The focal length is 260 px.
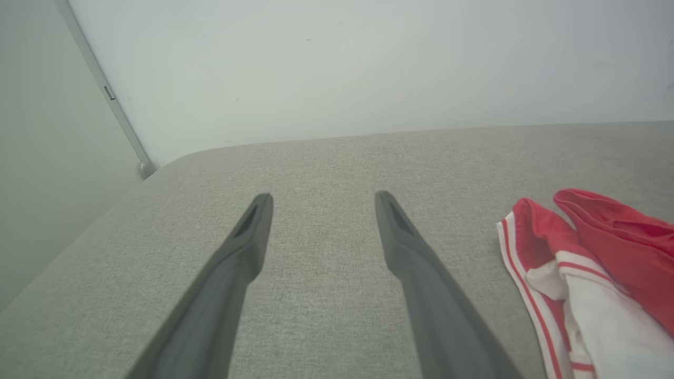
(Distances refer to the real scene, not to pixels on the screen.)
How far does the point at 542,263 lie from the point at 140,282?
0.349 metres

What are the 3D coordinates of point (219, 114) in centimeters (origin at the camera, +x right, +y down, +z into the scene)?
(-31.9, -17.8, 68.9)

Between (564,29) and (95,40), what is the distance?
109.0cm

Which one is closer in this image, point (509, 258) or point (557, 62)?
point (509, 258)

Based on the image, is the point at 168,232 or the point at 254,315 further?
the point at 168,232

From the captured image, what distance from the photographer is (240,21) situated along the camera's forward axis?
56.6cm

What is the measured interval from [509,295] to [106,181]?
0.876 metres

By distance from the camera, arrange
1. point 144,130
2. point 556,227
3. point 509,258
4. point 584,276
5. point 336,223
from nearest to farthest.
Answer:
1. point 584,276
2. point 556,227
3. point 509,258
4. point 336,223
5. point 144,130

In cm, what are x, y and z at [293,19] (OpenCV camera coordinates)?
(-9.7, -35.3, 55.6)

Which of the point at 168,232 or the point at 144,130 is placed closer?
the point at 168,232

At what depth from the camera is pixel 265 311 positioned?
20.3cm

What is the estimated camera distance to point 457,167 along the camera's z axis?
1.114ft

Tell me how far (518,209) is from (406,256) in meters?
0.182

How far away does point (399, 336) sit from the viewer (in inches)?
7.10

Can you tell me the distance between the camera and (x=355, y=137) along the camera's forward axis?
1.595ft

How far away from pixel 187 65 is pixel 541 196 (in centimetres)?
75.3

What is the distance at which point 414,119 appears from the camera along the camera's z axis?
0.651m

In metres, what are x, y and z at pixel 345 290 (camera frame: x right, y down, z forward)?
(0.006, 0.091, 0.212)

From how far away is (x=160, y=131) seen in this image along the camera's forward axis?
73.2 cm

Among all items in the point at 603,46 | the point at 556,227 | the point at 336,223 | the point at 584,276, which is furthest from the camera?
the point at 603,46

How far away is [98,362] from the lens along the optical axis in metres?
0.183

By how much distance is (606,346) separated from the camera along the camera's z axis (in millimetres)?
139

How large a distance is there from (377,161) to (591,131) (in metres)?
0.358
